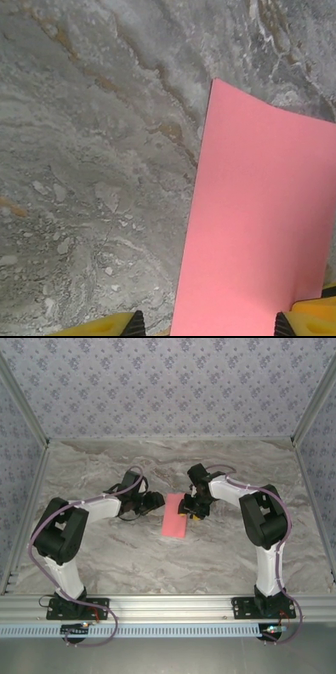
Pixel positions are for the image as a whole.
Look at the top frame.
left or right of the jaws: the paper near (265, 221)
Should be right.
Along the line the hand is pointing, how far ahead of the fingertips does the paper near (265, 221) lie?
Estimated 76 mm.
